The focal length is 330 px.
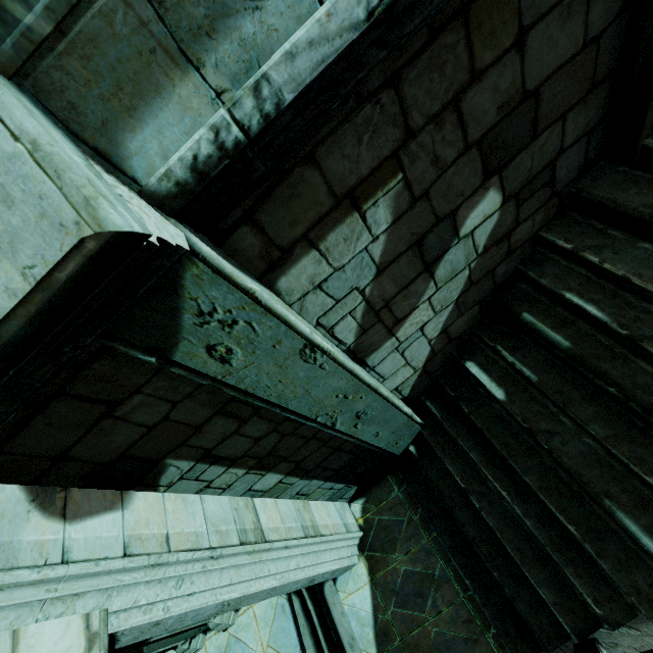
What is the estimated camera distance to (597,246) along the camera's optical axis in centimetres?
268

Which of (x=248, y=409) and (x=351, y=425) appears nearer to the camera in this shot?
(x=248, y=409)

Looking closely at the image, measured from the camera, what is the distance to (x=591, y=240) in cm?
272

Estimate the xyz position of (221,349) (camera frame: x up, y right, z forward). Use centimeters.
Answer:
(-13, -58, 182)

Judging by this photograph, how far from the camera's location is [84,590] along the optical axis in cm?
176

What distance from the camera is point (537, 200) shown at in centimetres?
266

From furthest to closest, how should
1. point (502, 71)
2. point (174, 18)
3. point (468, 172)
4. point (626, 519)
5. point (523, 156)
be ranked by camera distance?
1. point (626, 519)
2. point (523, 156)
3. point (468, 172)
4. point (502, 71)
5. point (174, 18)

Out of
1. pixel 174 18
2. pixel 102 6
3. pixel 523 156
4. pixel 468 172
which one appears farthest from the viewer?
pixel 523 156

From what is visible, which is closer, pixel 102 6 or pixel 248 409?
pixel 102 6

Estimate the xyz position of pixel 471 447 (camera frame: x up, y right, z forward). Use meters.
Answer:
(-1.36, 1.64, 3.68)

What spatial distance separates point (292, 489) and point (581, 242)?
13.5ft

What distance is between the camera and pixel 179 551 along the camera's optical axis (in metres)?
2.29

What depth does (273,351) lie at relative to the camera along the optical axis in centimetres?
202

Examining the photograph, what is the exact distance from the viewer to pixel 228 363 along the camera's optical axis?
191 centimetres

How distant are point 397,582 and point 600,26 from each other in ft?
18.3

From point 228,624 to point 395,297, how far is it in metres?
6.85

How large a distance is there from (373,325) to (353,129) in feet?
4.96

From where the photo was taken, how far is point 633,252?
253 centimetres

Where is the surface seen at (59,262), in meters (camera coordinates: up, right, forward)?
(0.15, -0.61, 0.75)

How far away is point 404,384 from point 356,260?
2.03 meters

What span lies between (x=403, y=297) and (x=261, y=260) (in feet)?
4.23

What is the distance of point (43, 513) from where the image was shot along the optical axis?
5.93 ft

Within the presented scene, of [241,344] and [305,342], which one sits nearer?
[241,344]
